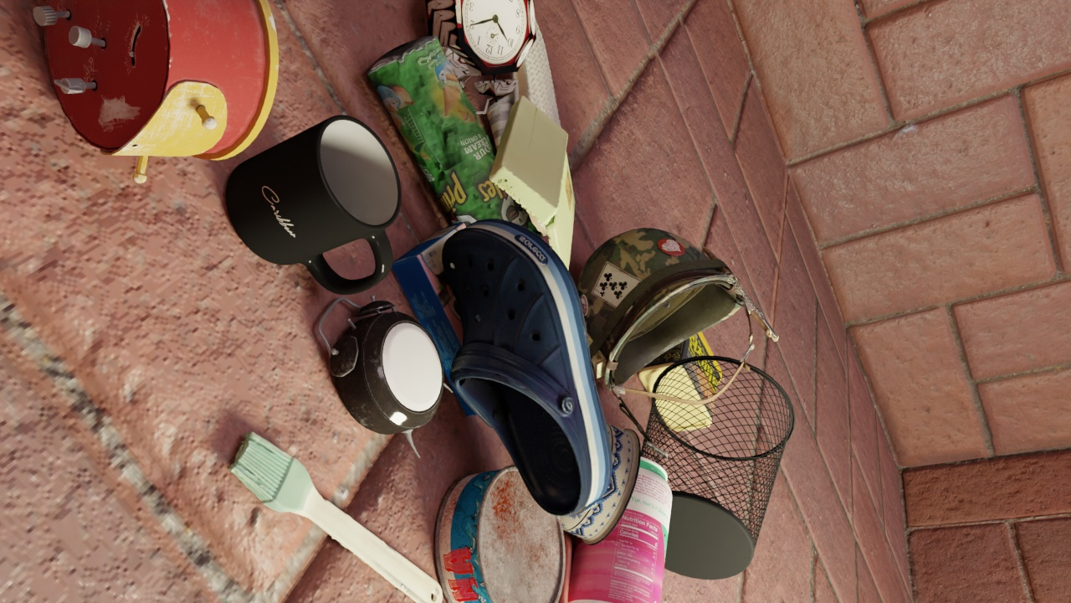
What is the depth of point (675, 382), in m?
1.038
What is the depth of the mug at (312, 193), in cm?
52.5
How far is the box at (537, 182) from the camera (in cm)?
73.8
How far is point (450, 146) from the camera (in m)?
0.669
